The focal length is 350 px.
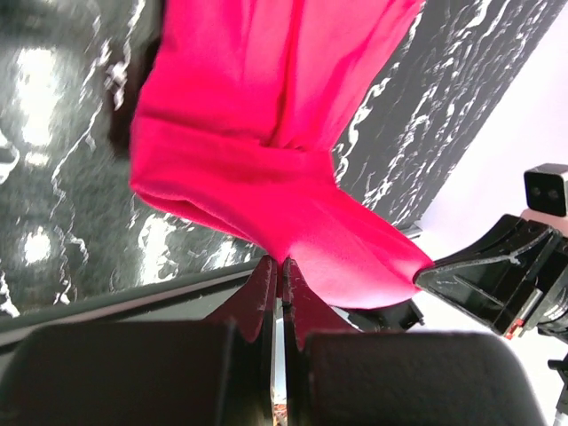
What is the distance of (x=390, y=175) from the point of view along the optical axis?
1.733 feet

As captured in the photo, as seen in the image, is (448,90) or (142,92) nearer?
(142,92)

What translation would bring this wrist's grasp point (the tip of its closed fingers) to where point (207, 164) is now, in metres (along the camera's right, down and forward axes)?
(-0.057, -0.058, 0.112)

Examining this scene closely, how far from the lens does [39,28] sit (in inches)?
6.70

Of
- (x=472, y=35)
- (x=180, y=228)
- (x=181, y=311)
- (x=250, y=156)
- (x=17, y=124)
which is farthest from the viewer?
(x=472, y=35)

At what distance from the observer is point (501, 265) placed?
0.299m

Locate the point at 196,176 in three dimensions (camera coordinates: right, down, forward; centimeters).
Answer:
(-6.3, -2.9, 24.6)

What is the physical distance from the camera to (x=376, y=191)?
1.746ft

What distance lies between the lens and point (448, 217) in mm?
767

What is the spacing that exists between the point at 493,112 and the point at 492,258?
478 mm

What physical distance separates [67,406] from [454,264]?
31.1cm

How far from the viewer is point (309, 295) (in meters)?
0.099

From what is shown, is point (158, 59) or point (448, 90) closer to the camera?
point (158, 59)

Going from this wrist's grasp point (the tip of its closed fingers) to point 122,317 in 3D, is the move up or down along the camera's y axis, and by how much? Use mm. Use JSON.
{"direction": "down", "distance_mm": 81}

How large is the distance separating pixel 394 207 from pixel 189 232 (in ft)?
1.356

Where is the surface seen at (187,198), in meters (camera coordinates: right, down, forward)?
(-0.064, -0.012, 0.227)

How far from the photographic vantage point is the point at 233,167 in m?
0.277

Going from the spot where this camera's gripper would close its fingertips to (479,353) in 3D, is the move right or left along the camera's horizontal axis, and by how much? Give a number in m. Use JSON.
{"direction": "right", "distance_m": 0.020}

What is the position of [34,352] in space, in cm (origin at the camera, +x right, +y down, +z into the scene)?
(-2.3, 1.3, 3.2)

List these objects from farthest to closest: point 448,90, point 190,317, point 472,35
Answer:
point 448,90, point 472,35, point 190,317

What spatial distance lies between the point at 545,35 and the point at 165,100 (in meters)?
0.671

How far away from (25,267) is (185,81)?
17.4 cm

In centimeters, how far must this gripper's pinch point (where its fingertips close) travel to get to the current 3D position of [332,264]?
6.2

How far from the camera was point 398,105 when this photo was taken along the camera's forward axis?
42.2 centimetres

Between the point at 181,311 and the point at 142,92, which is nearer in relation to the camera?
the point at 142,92

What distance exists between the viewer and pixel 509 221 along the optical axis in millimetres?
319

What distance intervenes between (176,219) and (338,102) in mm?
183
